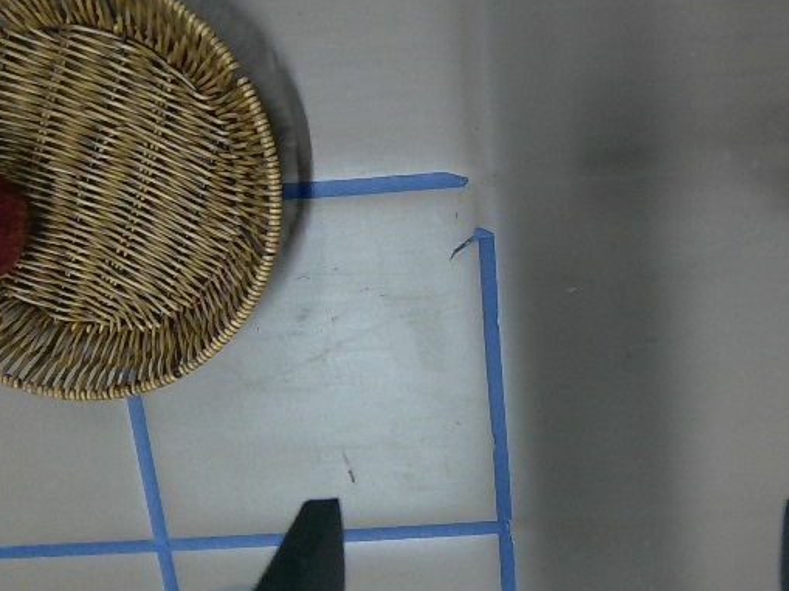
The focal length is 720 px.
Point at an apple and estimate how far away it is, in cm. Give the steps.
Position in the image: (6, 202)
Endpoints: (8, 182), (8, 272)
Size in the image = 272 − 182 = 90 px
True size ≈ 5.2 cm
Distance from the camera = focal length × true size / size in the image = 720 × 5.2 / 90 = 41.6 cm
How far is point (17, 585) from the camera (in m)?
0.512
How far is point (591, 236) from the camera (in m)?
0.449
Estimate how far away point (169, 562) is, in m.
0.505
